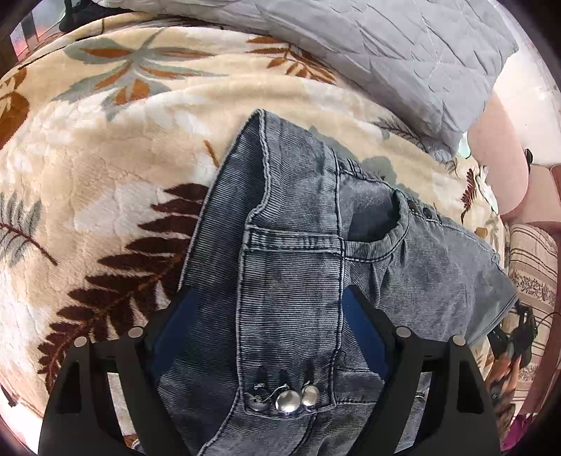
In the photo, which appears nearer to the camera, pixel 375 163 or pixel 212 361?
pixel 212 361

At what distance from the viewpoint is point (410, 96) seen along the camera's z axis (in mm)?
198

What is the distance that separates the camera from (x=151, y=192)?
0.130 metres

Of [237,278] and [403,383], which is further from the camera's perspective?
[237,278]

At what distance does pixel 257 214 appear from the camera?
129mm

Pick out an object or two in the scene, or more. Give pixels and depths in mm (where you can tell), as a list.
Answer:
- cream leaf-print blanket [105,158]: 122 mm
- grey quilted cover [403,52]

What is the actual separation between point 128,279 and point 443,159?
0.452 m

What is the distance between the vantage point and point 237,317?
11.8 centimetres

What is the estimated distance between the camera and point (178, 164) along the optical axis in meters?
0.140

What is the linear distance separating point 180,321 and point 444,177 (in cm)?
40.7

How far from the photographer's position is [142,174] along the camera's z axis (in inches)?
5.10

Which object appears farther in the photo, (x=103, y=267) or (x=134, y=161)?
(x=134, y=161)

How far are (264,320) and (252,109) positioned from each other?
0.169 metres

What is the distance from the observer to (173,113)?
144 mm

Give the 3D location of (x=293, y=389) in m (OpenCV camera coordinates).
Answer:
(0.015, 0.104, 0.112)

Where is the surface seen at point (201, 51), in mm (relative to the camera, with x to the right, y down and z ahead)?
(-73, -190, 163)

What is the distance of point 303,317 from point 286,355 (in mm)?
26

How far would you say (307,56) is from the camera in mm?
208
